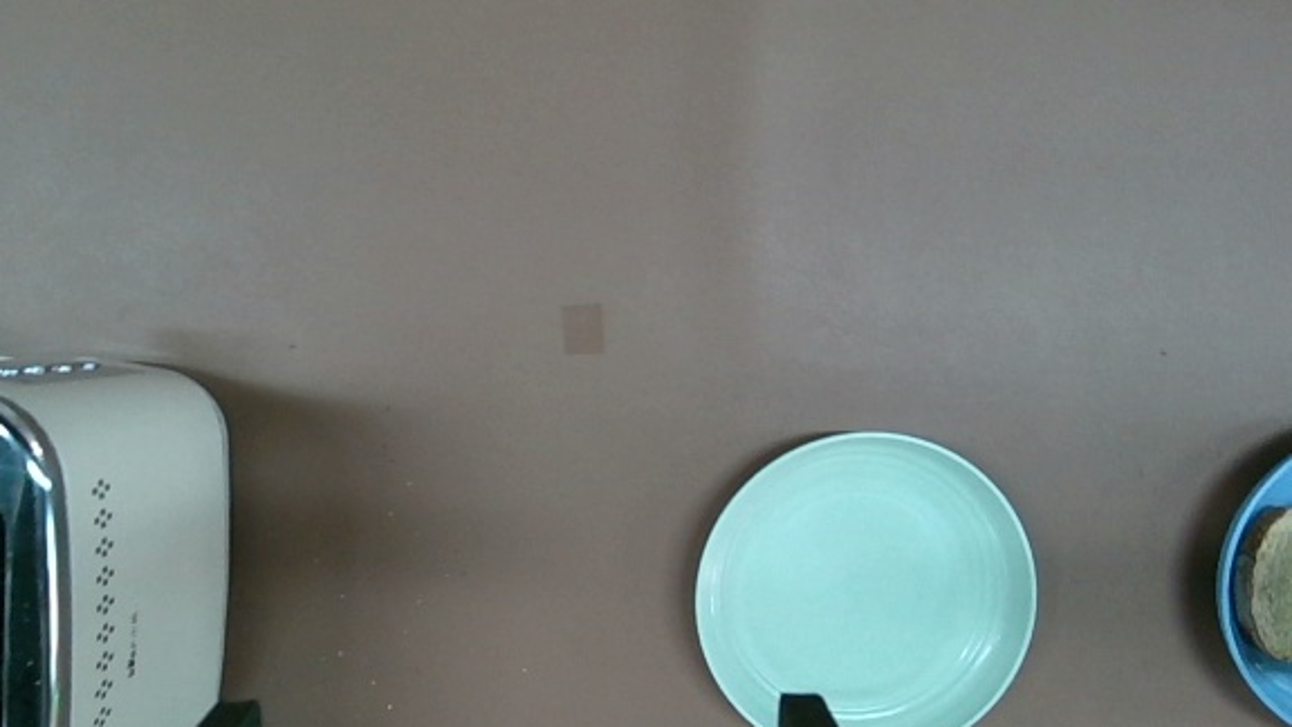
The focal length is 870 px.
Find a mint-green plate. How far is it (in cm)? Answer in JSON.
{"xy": [866, 571], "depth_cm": 52.0}
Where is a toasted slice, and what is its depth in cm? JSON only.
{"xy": [1259, 615], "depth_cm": 50.5}
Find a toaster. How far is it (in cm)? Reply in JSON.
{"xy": [43, 501], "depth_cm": 35.1}
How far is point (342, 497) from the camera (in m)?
0.532
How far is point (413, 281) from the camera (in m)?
0.521
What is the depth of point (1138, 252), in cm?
51.0
